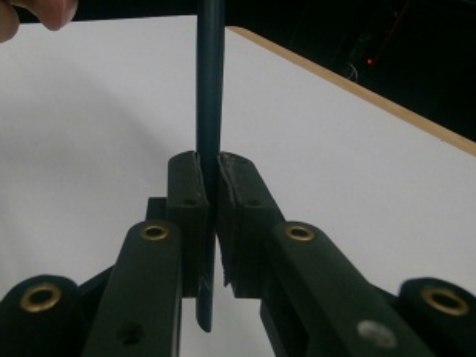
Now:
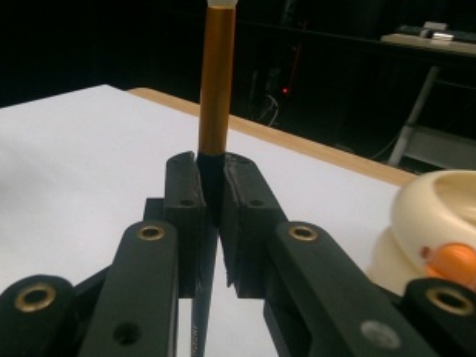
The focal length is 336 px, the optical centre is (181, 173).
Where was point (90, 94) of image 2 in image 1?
[185, 21]
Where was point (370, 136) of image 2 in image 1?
[458, 131]
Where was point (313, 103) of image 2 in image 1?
[401, 82]
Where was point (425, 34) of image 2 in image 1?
out of view
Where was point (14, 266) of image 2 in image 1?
[119, 210]
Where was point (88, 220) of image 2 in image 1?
hidden
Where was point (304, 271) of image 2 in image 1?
on the gripper
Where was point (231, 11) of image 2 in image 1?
moved
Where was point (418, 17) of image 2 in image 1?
out of view
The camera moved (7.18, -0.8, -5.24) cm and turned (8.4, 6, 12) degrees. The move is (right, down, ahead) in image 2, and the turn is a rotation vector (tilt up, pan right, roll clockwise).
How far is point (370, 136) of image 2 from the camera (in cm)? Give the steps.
Same point in image 1: (458, 131)
Lens distortion: small
Corrected for the turn = (458, 131) rotated by (-8.4, -6, -12) degrees = (391, 133)
Shift in x = 391 - 370 = 21 px
Pixels from centre = 391 - 181 = 210 px
Depth = (focal length * move right - pixels from centre * move ahead) / shift = (336 * 7.18 - 210 * (-5.24)) / 21 = (2412.48 - (-1100.4)) / 21 = 3512.88 / 21 = 167.3 cm
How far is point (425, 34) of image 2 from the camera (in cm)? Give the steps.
Same point in image 1: out of view, so can't triangulate
Depth ~ 109.9 cm
